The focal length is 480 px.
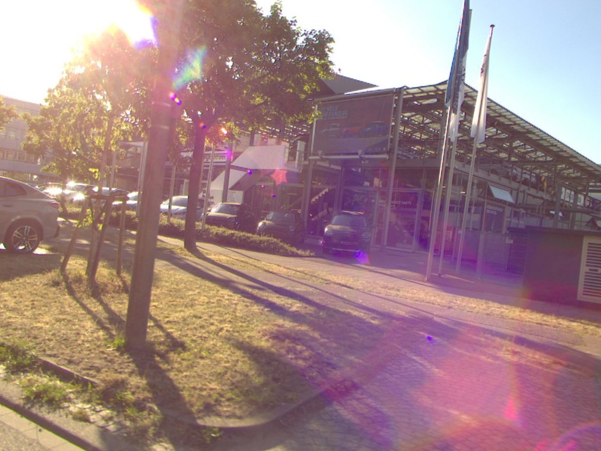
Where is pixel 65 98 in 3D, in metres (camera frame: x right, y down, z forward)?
(-3.43, -1.78, 7.00)

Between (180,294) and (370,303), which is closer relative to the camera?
(180,294)

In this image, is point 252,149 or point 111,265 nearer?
point 111,265

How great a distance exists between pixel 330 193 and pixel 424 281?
19.1m

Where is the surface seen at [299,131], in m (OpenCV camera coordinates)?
(-0.10, -6.75, 35.93)

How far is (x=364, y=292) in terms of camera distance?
10136mm

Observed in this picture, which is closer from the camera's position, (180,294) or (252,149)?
(180,294)

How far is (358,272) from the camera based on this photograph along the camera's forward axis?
46.0 feet

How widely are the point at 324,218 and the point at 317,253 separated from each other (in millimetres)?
16005

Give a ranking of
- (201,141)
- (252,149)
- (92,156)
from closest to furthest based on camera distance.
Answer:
1. (201,141)
2. (92,156)
3. (252,149)

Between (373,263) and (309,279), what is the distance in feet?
21.9

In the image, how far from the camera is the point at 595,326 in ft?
29.6

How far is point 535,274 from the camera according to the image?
12.3m

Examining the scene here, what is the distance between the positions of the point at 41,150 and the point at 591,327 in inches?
889

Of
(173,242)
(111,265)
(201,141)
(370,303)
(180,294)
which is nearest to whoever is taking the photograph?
(180,294)

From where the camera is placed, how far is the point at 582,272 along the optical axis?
1171 cm

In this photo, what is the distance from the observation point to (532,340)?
716cm

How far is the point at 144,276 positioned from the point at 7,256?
7.28 metres

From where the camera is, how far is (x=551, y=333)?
25.5 feet

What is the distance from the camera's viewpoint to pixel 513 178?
1098 inches

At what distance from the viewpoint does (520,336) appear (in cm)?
731

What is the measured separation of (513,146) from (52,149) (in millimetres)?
31207

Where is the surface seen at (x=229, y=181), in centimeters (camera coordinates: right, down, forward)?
(-411, -249, 2799)
